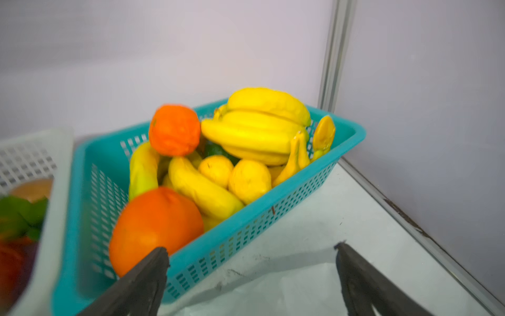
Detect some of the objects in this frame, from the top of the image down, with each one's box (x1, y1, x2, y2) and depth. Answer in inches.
1. yellow banana: [227, 88, 311, 126], 10.0 in
2. yellow banana bunch: [201, 88, 311, 166], 9.3 in
3. teal plastic basket: [53, 99, 366, 316], 8.6 in
4. yellow banana: [221, 110, 308, 136], 9.5 in
5. yellow banana: [201, 119, 296, 154], 8.9 in
6. yellow banana: [295, 133, 310, 170], 8.7 in
7. yellow banana: [272, 137, 300, 186], 8.4 in
8. yellow banana: [129, 142, 160, 201], 8.7 in
9. yellow banana: [222, 145, 289, 166], 9.2 in
10. yellow lemon: [198, 155, 234, 189], 9.2 in
11. yellow banana: [169, 157, 244, 220], 7.4 in
12. yellow lemon: [229, 159, 272, 204], 8.1 in
13. orange fruit: [109, 187, 204, 277], 5.5 in

